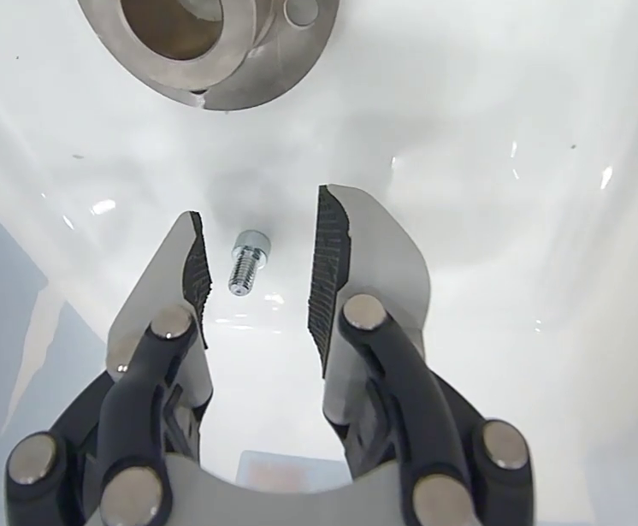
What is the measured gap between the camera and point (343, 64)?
0.09 meters

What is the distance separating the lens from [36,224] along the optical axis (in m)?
0.15

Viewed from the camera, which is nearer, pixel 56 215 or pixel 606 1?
pixel 606 1

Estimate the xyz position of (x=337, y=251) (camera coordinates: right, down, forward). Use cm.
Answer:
(0.3, -0.2, 10.3)

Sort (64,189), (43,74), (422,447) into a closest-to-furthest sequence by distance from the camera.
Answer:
(422,447), (43,74), (64,189)

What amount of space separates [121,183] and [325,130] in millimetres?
70

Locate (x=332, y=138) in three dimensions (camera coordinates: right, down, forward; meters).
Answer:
(0.002, -0.033, 0.109)

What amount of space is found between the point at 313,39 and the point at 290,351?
14.9 cm

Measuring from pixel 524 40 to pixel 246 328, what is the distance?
15.2 cm

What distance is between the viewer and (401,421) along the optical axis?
7.1 cm

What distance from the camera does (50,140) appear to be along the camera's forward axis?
4.59 inches

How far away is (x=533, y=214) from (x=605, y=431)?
176mm

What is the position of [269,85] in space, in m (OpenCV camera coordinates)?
(-0.012, -0.040, 0.090)

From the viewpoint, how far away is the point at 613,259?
0.14 metres

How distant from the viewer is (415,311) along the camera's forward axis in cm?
9.4

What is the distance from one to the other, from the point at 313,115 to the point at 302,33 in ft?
0.08

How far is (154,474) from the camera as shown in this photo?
6.0cm

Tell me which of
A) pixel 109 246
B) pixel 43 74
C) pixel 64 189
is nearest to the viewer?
pixel 43 74

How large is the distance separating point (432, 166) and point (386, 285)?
0.04 metres

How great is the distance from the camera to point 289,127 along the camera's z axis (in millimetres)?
107

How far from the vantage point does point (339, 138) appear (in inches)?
4.25

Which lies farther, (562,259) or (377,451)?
(562,259)
